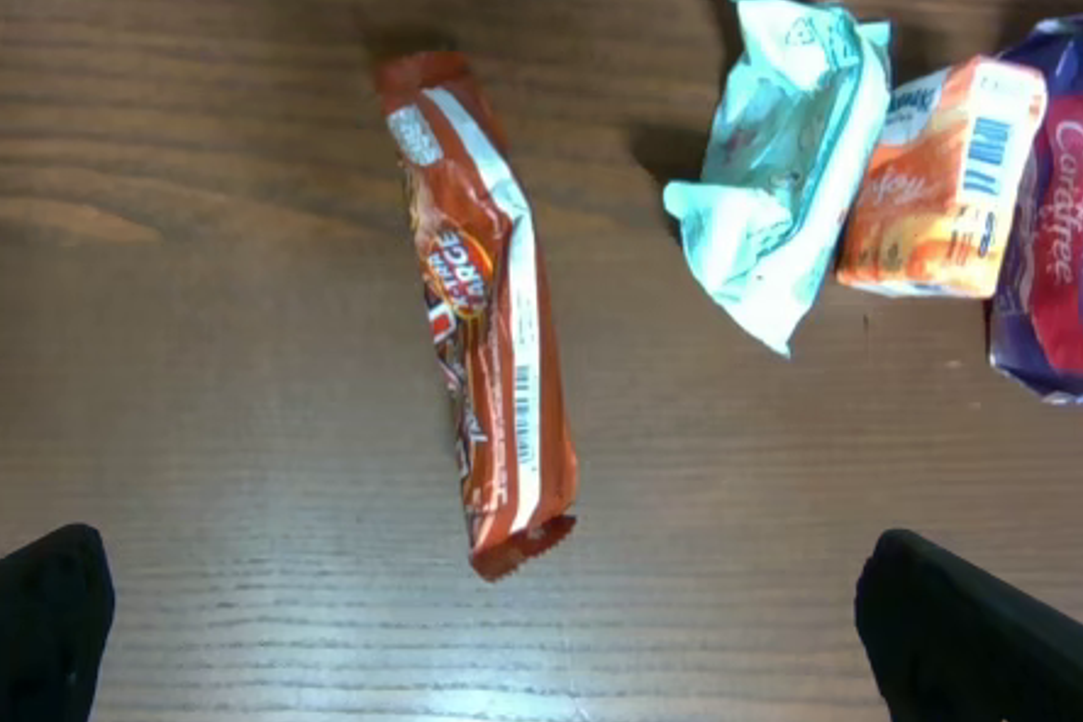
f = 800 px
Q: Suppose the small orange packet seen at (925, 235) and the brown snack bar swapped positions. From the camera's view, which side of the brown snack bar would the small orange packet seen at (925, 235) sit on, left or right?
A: left
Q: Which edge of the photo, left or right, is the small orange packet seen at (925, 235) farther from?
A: left
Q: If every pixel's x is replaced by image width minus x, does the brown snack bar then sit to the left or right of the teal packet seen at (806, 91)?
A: right
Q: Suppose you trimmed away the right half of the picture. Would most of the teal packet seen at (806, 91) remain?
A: no
